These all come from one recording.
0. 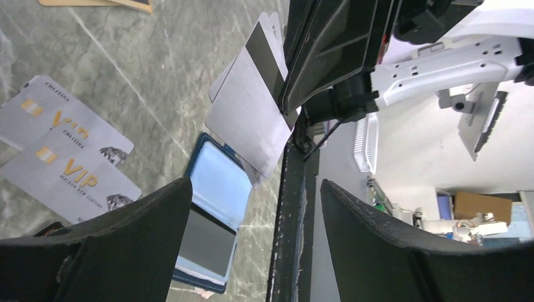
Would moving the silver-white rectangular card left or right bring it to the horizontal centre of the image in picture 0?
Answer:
right
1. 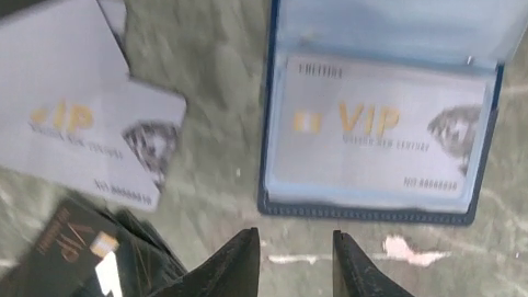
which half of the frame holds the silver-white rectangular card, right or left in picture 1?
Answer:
right
